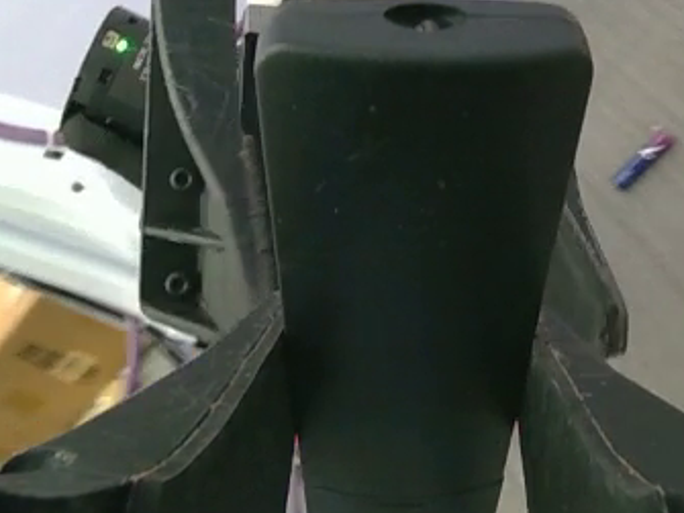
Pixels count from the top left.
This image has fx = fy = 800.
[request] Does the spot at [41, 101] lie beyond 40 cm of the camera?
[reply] Yes
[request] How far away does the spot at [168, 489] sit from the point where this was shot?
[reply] Close to 7.3 cm.
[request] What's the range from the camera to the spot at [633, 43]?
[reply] 51.3 cm or so.
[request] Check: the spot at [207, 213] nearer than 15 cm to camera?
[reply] No
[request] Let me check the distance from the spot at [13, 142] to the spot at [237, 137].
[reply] Just about 22.5 cm.
